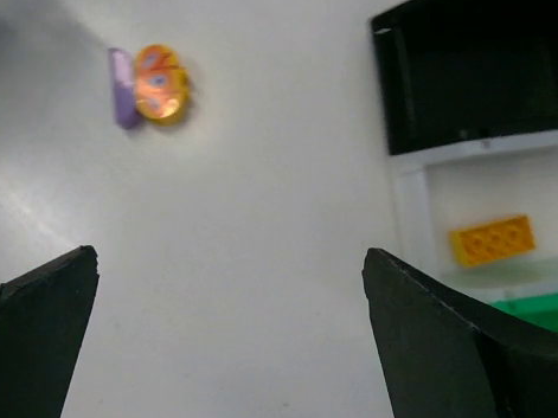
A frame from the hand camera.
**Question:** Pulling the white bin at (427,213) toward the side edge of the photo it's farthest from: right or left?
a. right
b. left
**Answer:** b. left

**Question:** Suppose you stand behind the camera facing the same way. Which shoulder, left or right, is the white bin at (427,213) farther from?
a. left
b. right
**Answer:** a. left

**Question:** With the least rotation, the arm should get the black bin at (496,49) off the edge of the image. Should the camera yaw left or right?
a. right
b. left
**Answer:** b. left

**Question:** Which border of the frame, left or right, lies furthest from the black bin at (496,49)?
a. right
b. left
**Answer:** b. left

